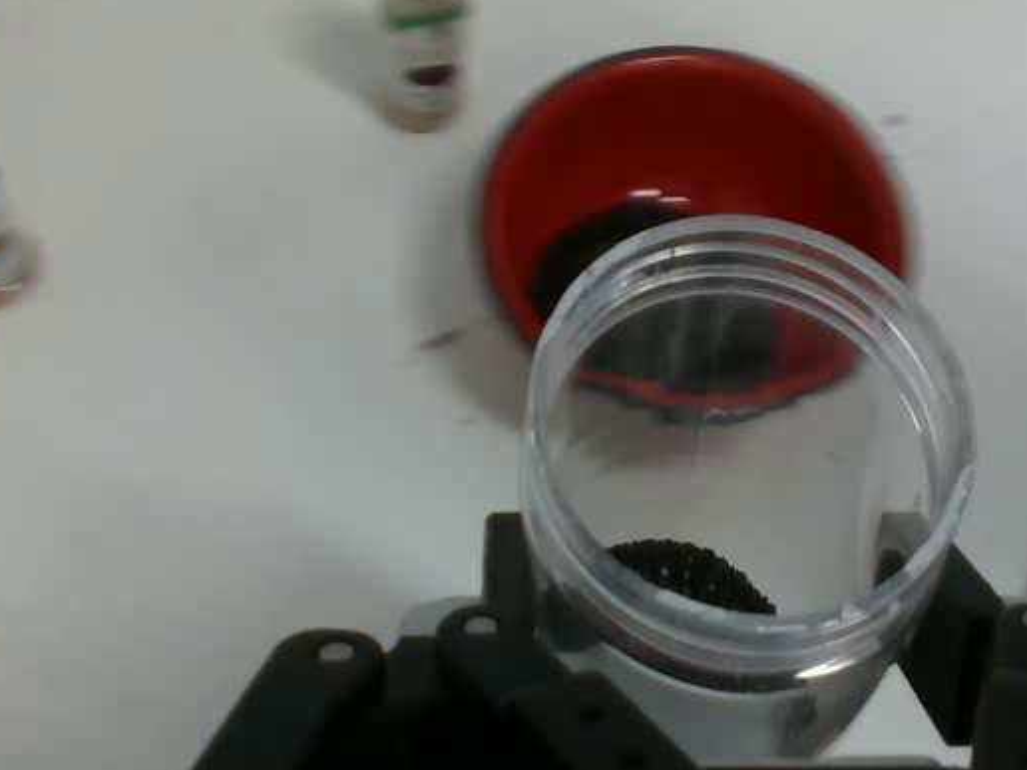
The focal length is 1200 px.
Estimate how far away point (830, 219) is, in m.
0.45
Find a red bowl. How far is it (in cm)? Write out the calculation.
Pixel: (721, 132)
Endpoints: (483, 215), (871, 144)
Size in the image = sqrt((871 - 483)**2 + (215 - 144)**2) = 394 px
True size ~ 14.4 cm
Depth = focal length * true size / size in the image = 1200 * 14.4 / 394 = 43.9 cm
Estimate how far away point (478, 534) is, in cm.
43.5
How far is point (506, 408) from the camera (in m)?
0.46
